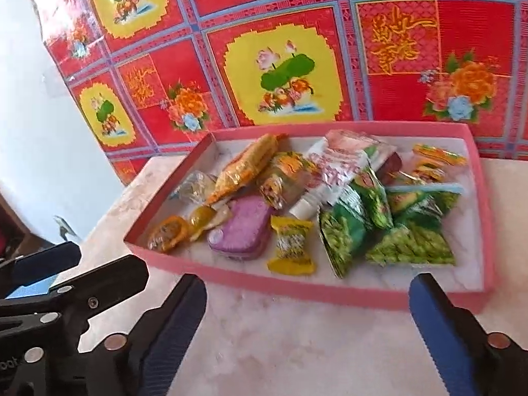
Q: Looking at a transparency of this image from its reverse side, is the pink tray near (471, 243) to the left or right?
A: left
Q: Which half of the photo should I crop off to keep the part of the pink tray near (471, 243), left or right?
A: left
